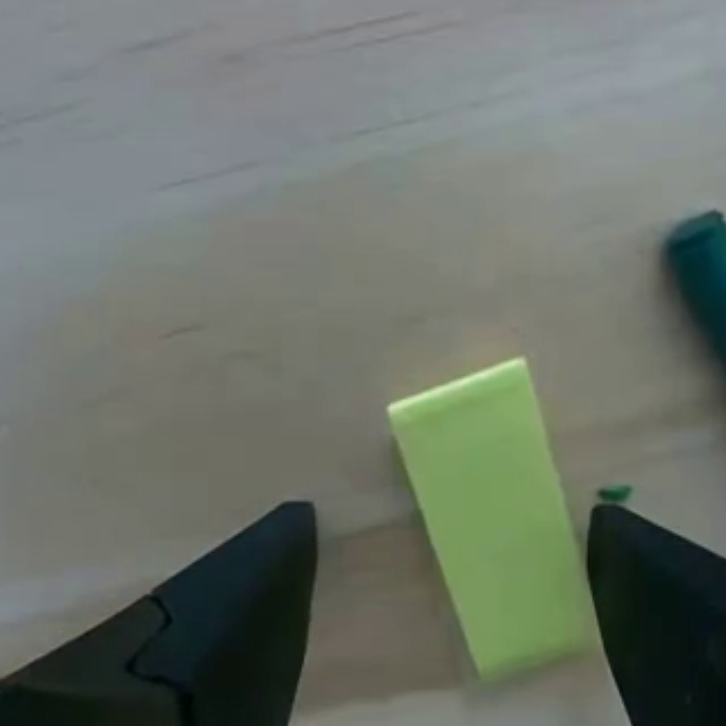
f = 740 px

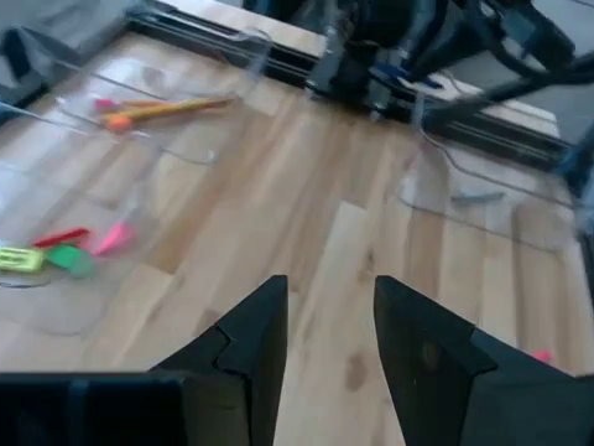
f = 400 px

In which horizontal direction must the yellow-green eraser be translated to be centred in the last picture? Right.
